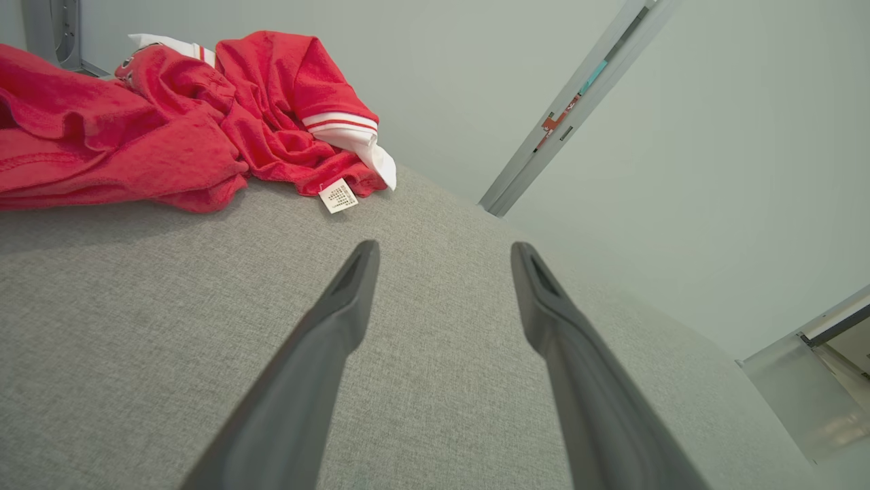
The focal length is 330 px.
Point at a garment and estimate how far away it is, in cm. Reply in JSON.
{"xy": [161, 135], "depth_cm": 18.8}
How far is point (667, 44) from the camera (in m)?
0.603
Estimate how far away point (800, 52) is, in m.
0.582
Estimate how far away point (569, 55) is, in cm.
62.8
